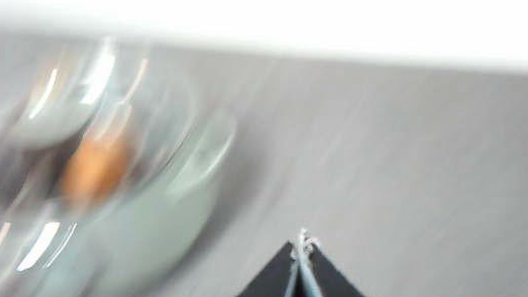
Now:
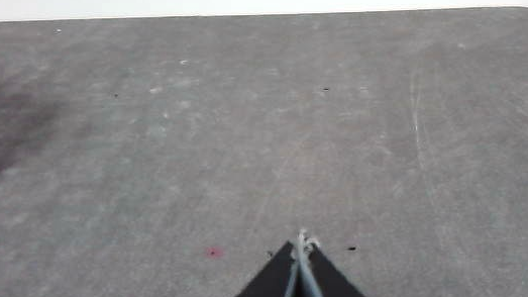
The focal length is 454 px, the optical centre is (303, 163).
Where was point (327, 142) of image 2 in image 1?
[463, 238]
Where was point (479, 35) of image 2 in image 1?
out of view
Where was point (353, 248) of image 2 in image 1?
out of view
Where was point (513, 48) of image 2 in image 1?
out of view
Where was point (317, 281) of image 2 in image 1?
on the gripper
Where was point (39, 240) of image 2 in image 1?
hidden
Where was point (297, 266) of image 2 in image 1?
on the gripper
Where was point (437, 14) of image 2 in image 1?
out of view
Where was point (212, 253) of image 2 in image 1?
out of view
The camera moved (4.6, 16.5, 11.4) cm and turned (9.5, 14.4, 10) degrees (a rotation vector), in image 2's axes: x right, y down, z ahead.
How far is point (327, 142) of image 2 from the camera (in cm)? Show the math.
Same point in image 1: (463, 238)
Lens distortion: small
With the camera's turn undone = (463, 238) rotated by (-9.5, -14.4, -10) degrees = (363, 292)
Disparity in y = 292 - 142 = 150 px
Pixels from centre = 292 - 163 = 129 px
Depth = (focal length * move down - pixels from centre * move ahead) / disparity = (454 * 16.5 - 129 * 11.4) / 150 = (7491 - 1470.6) / 150 = 6020.4 / 150 = 40.1 cm
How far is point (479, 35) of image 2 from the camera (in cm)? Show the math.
Same point in image 1: out of view, so can't triangulate
Estimated depth ≈ 62.1 cm
